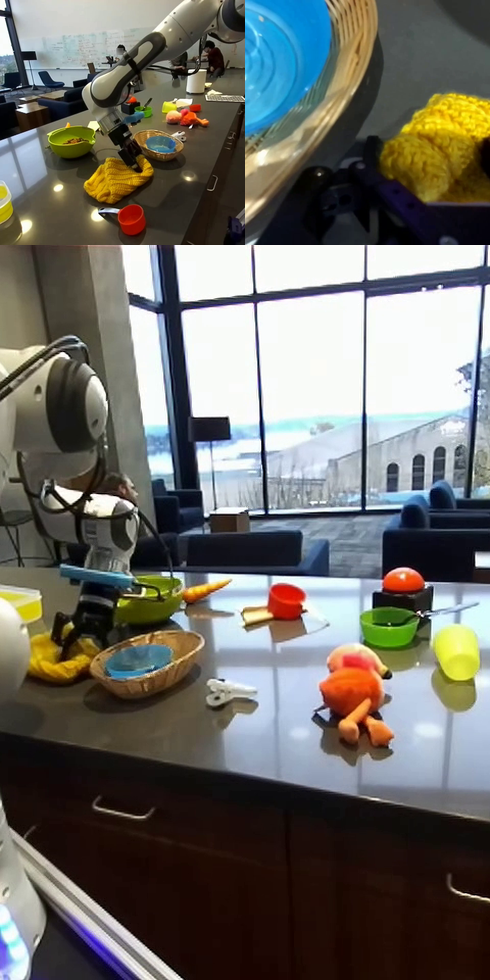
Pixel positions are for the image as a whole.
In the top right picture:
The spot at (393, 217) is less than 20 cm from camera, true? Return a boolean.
true
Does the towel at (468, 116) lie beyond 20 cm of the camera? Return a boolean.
false
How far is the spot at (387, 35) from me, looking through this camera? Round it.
19 cm from the camera.
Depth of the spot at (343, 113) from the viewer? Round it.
Close to 17 cm.
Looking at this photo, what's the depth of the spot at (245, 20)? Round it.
It's roughly 17 cm from the lens.
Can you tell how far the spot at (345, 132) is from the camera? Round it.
Depth: 17 cm.
